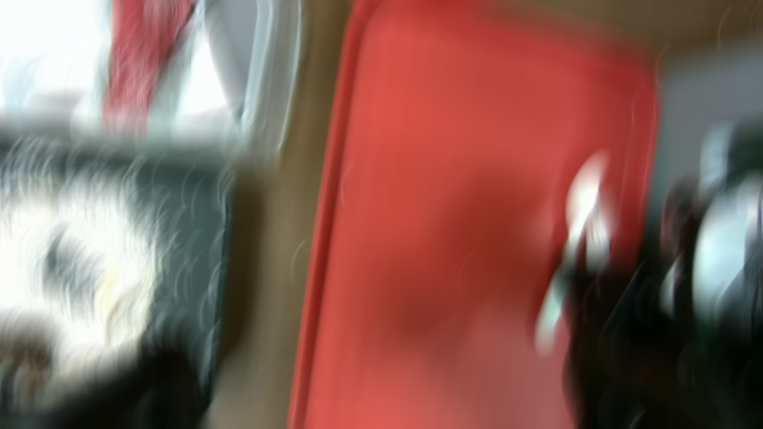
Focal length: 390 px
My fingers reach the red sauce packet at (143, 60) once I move 16 centimeters to the left, 5 centimeters up and 20 centimeters forward.
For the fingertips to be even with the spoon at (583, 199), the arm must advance 25 centimeters.
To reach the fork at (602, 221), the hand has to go right.
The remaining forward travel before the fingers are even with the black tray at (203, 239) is 18 centimeters.
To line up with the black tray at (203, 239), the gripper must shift left.
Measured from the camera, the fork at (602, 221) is 35 centimeters away.
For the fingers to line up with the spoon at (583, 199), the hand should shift 18 centimeters to the right.
